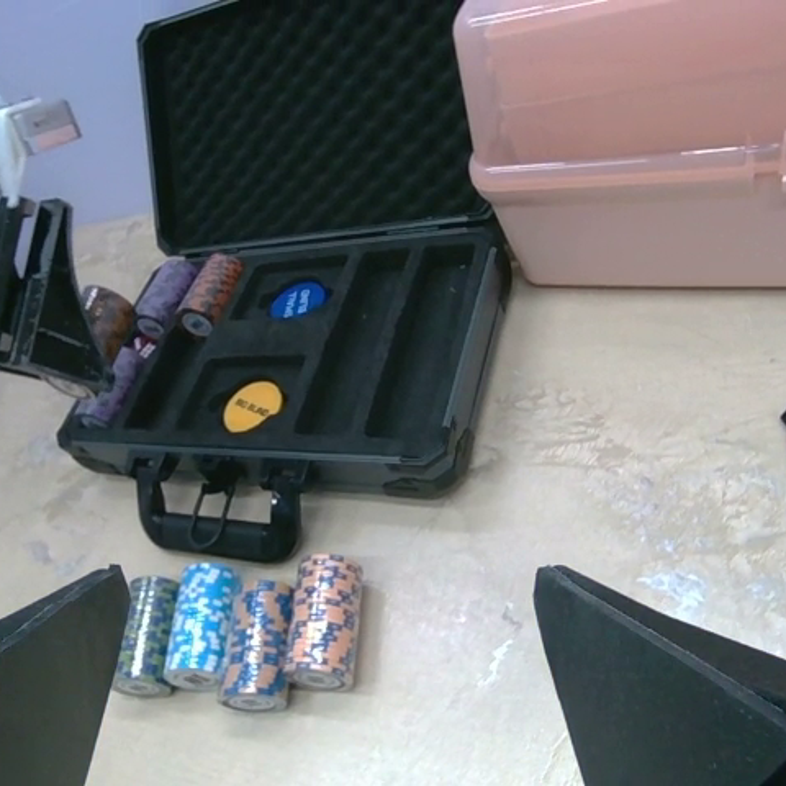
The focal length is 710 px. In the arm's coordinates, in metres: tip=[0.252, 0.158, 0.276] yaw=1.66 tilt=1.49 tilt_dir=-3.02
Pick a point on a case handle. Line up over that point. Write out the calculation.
Case handle: pixel (216, 521)
Going straight down, the gripper lands: below the picture
Gap right in the picture ≈ -0.187 m
Gap up in the picture ≈ 0.200 m
Picture right, in the arm's axes = (cos(yaw), sin(yaw)) = (cos(1.66), sin(1.66)) = (-0.089, 0.996)
Picture up, in the arm's axes = (-sin(yaw), cos(yaw)) = (-0.996, -0.089)
Move = gap right * picture right + gap up * picture up = -0.187 * (-0.089, 0.996) + 0.200 * (-0.996, -0.089) = (-0.183, -0.204) m
Goal = tip + move = (0.252, 0.158) + (-0.183, -0.204) = (0.069, -0.046) m
Distance to move = sqrt((-0.183)^2 + (-0.204)^2) = 0.274 m
Already lined up (within 0.02 m)? 0.274 >= 0.02, so no
